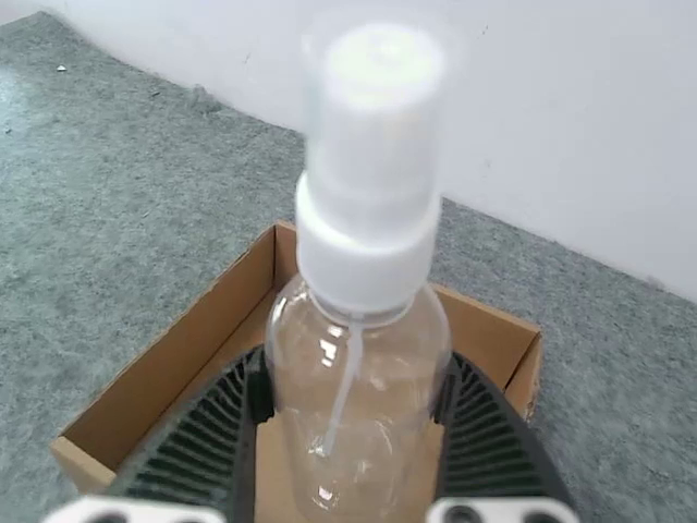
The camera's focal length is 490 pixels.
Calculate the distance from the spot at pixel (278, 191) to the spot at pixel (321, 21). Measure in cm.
approx. 12.7 cm
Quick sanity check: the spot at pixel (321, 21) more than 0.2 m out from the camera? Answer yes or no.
yes
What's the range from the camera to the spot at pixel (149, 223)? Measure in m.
approx. 0.347 m
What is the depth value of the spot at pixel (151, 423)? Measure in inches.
approx. 9.7 in
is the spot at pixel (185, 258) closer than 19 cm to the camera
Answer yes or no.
no
